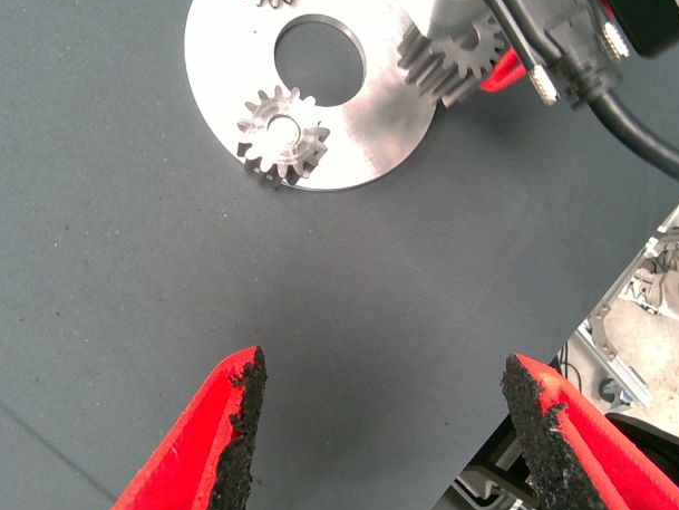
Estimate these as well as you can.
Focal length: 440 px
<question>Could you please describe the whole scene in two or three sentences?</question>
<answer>A dark grey work surface fills most of the view, with a shiny metal disc and some toothed metal gears near the top. Two red gripper fingers with worn black pads come in from the bottom, and black cables show at the upper right. Beyond the edge of the surface, a pale floor and some metal framework are visible.</answer>
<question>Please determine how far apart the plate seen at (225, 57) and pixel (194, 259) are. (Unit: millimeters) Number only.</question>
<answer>103</answer>
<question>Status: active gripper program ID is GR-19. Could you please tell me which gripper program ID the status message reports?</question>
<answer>It is GR-19.</answer>
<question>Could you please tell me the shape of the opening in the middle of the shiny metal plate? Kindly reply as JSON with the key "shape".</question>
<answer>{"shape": "round"}</answer>
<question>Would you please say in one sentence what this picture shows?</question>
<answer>A gripper's red and black fingers reach over a dark grey surface where metal gears and a flat metal disc can be seen.</answer>
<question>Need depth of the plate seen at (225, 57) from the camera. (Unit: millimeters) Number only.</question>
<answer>220</answer>
